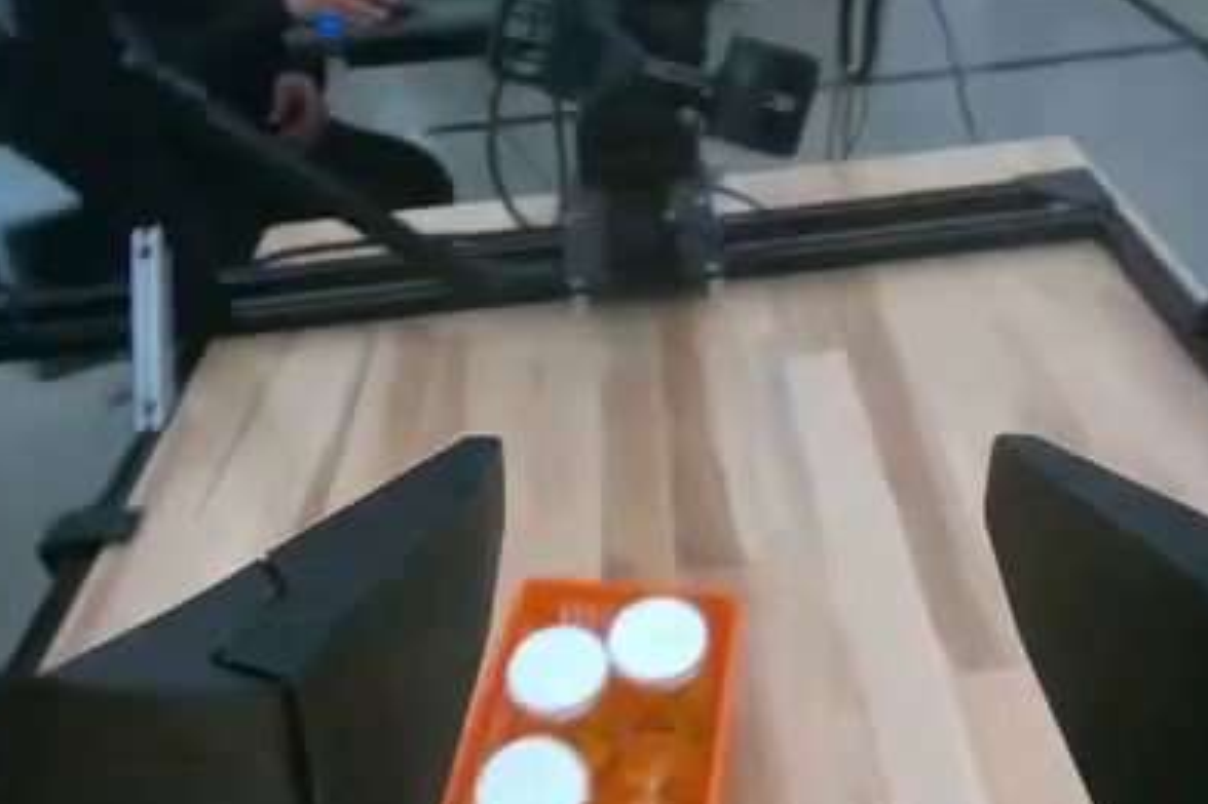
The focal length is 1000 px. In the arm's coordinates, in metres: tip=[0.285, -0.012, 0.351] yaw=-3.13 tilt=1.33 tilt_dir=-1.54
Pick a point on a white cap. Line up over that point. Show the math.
White cap: at (531, 793)
Spot straight below the gripper: below the picture
Gap right in the picture ≈ -0.080 m
Gap up in the picture ≈ 0.138 m
Picture right, in the arm's axes = (cos(yaw), sin(yaw)) = (cos(-3.13), sin(-3.13)) = (-1.000, -0.012)
Picture up, in the arm's axes = (-sin(yaw), cos(yaw)) = (0.012, -1.000)
Move = gap right · picture right + gap up · picture up = -0.080 · (-1.000, -0.012) + 0.138 · (0.012, -1.000) = (0.082, -0.137) m
New position = tip + move = (0.285, -0.012) + (0.082, -0.137) = (0.367, -0.149) m
Length of the move = √(0.082² + (-0.137)²) = 0.160 m
Lined up to begin with (within 0.02 m)? 0.160 ≥ 0.02, so no
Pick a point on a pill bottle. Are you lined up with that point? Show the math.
Pill bottle: at (661, 639)
Spot straight below the gripper: below the picture
Gap right in the picture ≈ -0.028 m
Gap up in the picture ≈ 0.206 m
Picture right, in the arm's axes = (cos(yaw), sin(yaw)) = (cos(-3.13), sin(-3.13)) = (-1.000, -0.012)
Picture up, in the arm's axes = (-sin(yaw), cos(yaw)) = (0.012, -1.000)
Move = gap right · picture right + gap up · picture up = -0.028 · (-1.000, -0.012) + 0.206 · (0.012, -1.000) = (0.030, -0.206) m
New position = tip + move = (0.285, -0.012) + (0.030, -0.206) = (0.315, -0.218) m
Length of the move = √(0.030² + (-0.206)²) = 0.208 m
Lined up (within 0.02 m)? 0.208 ≥ 0.02, so no
